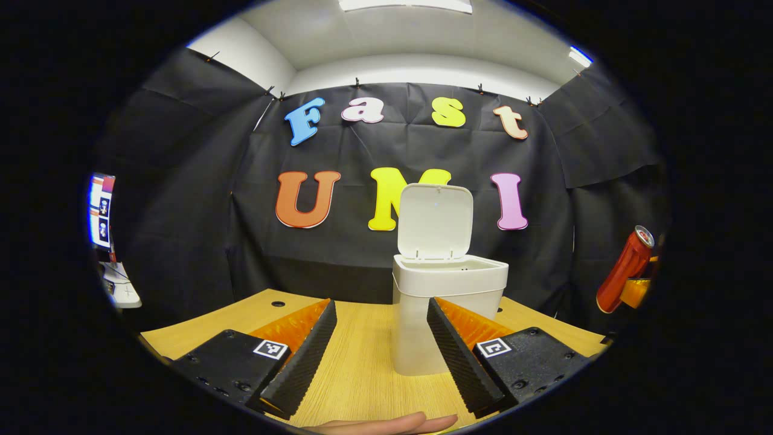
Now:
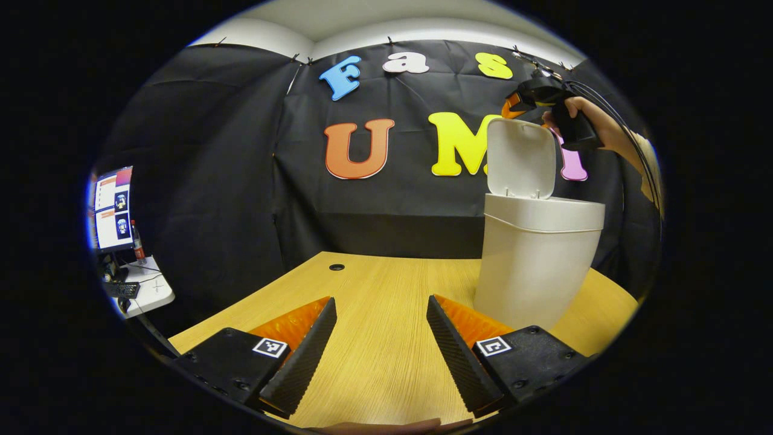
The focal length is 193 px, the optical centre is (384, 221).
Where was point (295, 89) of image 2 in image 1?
[262, 126]
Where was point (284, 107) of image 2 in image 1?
[248, 144]
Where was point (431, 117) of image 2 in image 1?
[373, 172]
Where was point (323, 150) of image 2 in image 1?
[275, 196]
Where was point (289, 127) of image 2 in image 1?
[250, 168]
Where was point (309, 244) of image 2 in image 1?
[256, 280]
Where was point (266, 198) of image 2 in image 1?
[222, 233]
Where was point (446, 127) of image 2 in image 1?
[385, 183]
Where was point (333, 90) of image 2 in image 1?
[293, 134]
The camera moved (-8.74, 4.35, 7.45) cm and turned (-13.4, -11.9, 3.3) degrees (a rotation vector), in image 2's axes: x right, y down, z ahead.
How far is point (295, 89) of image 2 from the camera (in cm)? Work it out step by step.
Same point in image 1: (262, 126)
Lens distortion: too large to triangulate
Estimated depth ≈ 68.8 cm
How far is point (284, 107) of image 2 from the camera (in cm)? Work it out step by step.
Same point in image 1: (248, 144)
Lens distortion: too large to triangulate
Estimated depth ≈ 70.0 cm
